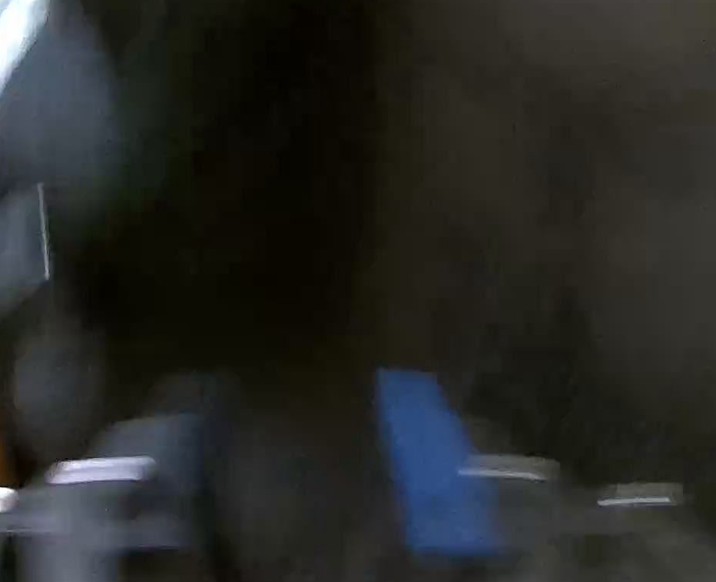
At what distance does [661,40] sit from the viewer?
14.7 cm

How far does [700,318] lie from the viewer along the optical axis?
0.133 meters

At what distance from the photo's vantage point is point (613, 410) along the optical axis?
13.8 centimetres

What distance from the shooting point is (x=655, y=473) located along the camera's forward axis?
130 mm

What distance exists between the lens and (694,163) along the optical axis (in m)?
0.139

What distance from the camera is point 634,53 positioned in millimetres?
150

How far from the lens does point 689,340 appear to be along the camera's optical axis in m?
0.134

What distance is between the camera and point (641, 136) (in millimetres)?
147

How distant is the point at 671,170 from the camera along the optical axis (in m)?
0.142

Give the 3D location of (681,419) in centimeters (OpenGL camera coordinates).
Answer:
(11.2, -4.6, -13.1)
